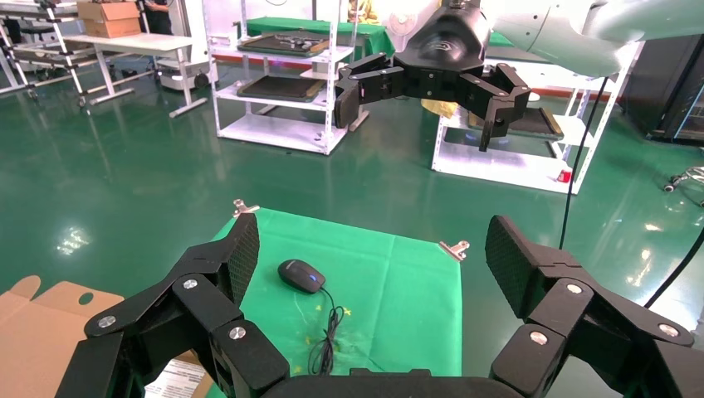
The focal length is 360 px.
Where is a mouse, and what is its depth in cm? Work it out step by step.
Position in the image: (301, 277)
Edges: (294, 287), (307, 264)
Apparent size = √((307 - 294)² + (287 - 264)²) = 26 px
True size ≈ 5.0 cm
Distance = focal length · true size / apparent size = 360 · 5.0 / 26 = 69.2 cm
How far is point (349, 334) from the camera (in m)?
0.62
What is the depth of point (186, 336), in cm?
10.4
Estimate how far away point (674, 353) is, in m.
0.08
